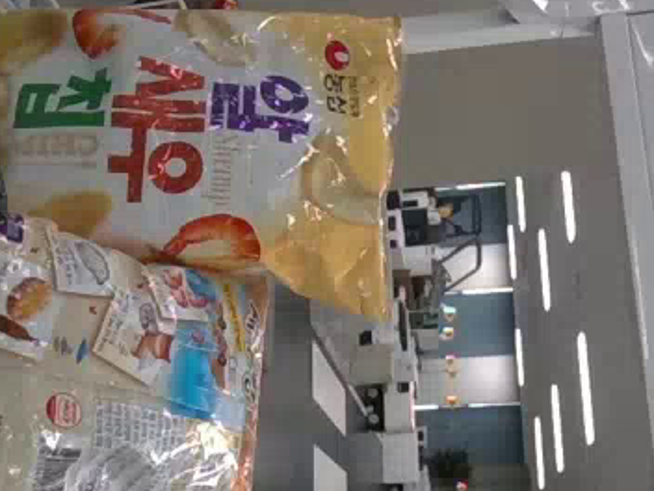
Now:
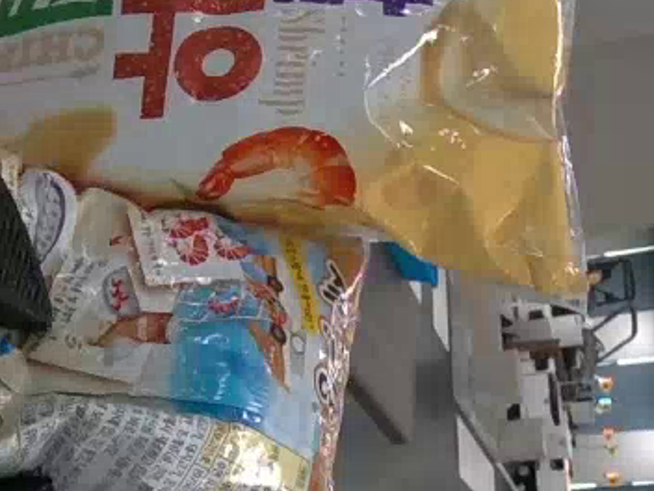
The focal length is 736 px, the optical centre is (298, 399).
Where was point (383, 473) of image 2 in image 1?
hidden
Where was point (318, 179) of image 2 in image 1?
[239, 247]
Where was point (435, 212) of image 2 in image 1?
[307, 269]
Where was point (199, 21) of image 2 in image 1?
[163, 136]
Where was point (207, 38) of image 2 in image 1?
[168, 149]
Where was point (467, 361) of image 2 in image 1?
hidden
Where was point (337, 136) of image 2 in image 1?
[249, 221]
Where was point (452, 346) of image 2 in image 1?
hidden
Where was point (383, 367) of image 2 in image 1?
hidden
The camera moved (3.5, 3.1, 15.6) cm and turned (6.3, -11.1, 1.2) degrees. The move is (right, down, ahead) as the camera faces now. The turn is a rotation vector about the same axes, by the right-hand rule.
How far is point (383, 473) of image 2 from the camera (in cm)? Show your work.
In image 1: hidden, so can't triangulate
Depth ≈ 405.8 cm
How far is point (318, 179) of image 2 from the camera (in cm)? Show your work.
In image 1: (239, 247)
Lens distortion: small
Without the rotation = (239, 247) rotated by (-6.3, 11.1, -1.2) degrees = (380, 330)
Disparity in y = 330 − 179 = 151 px
Pixels from centre = 330 − 399 = -69 px
Depth = (focal length × move down − pixels from centre × move ahead) ÷ disparity = (736 × 3.1 − (-69) × 15.6) ÷ 151 = (2281.6 − (-1076.4)) ÷ 151 = 3358 ÷ 151 = 22.2 cm
